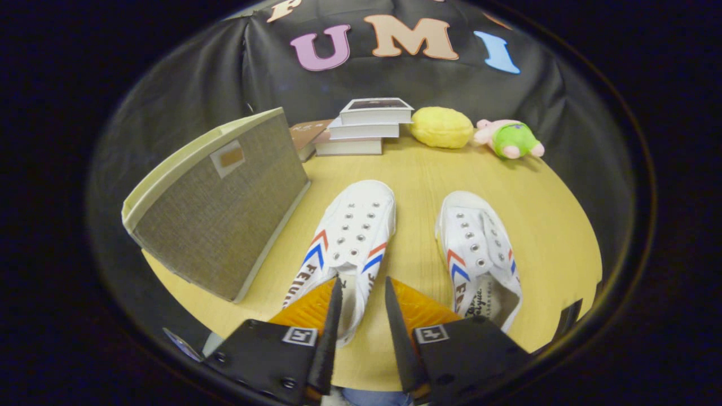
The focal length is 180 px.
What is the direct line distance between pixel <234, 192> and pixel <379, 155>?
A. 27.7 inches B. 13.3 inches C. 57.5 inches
B
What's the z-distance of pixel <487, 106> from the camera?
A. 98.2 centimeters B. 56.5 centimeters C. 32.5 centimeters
B
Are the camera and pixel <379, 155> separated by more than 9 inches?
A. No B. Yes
B
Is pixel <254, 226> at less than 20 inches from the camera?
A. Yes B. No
A
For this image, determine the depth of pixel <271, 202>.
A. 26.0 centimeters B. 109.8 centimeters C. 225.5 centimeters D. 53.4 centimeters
A
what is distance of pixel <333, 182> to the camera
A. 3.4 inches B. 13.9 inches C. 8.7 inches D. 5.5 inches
B
